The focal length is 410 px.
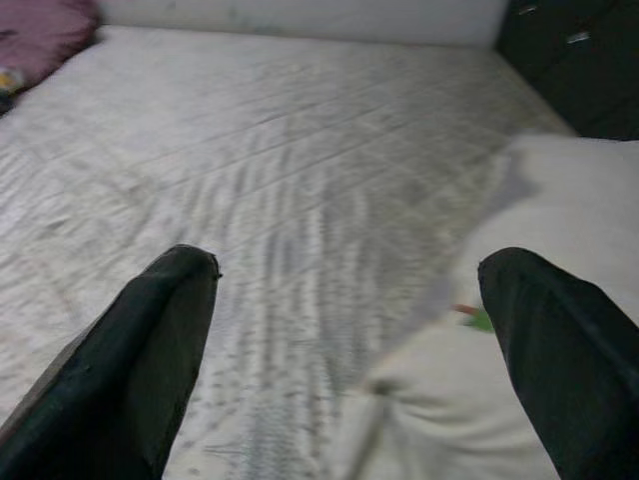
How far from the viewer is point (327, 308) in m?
0.510

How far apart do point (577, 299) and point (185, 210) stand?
2.040 feet

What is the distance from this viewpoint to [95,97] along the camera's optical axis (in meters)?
0.905

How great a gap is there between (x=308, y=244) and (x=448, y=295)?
9.94 inches

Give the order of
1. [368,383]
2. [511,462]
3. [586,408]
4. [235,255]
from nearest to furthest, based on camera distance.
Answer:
[586,408], [511,462], [368,383], [235,255]

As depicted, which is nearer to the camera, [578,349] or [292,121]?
[578,349]

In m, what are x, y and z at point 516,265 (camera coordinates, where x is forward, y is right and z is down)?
(0.089, 0.044, 0.006)

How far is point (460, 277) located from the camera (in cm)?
40.7

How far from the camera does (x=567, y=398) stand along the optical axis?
7.2cm

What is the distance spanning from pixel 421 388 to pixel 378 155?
0.541 metres

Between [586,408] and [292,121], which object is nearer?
[586,408]

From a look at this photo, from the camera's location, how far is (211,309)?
0.323ft

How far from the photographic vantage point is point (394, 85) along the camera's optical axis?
3.429ft

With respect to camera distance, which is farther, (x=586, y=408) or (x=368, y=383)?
(x=368, y=383)

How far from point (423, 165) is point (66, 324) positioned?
2.067 feet

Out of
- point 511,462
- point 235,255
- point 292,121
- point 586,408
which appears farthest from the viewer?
point 292,121

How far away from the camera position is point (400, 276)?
55.9cm

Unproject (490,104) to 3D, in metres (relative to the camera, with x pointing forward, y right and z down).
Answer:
(0.993, 0.423, -0.330)

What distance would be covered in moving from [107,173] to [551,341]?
0.757 meters

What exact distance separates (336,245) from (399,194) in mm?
178

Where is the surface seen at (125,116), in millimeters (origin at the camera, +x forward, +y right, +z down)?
(849, -409, -256)

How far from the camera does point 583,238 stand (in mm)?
396

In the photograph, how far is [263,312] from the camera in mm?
500
